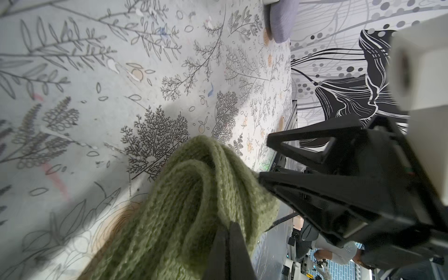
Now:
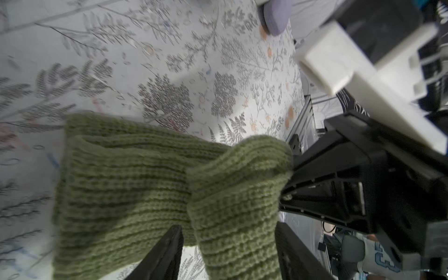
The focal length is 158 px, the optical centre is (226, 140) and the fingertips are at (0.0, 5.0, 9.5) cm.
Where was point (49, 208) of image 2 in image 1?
out of view
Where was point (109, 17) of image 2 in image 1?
[72, 25]
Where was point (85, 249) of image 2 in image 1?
out of view
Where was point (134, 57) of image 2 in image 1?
[115, 87]
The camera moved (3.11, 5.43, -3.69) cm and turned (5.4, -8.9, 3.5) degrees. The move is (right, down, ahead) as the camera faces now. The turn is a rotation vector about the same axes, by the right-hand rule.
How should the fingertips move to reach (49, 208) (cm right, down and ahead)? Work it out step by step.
In image 1: out of view, so can't triangulate
Depth by eye ≈ 10.5 cm
Right of the camera ≈ -11.8 cm
Down from the camera ≈ 4.2 cm
From the fingertips = (right, down, depth) − fingertips = (-11.8, 4.2, 10.5) − (0.0, 5.0, 9.5) = (-11.8, -0.8, 1.0) cm
Between the fingers? no
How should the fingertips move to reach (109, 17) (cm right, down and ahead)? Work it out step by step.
In image 1: (72, 25)
Lens distortion: small
Without the rotation = (72, 25) rotated by (-5.4, 8.9, -3.5) degrees = (115, 65)
Disparity in y = 65 − 17 = 48 px
Pixels from centre = 65 − 140 = -75 px
Depth = (focal length × move down − pixels from centre × move ahead) / disparity = (158 × 5.43 − (-75) × (-3.69)) / 48 = (857.94 − 276.75) / 48 = 581.19 / 48 = 12.1 cm
Right of the camera ≈ -9.0 cm
Down from the camera ≈ -8.9 cm
From the fingertips = (right, down, depth) − fingertips = (-9.0, -8.9, 12.1) − (0.0, 5.0, 9.5) = (-9.0, -13.9, 2.6) cm
Between the fingers? no
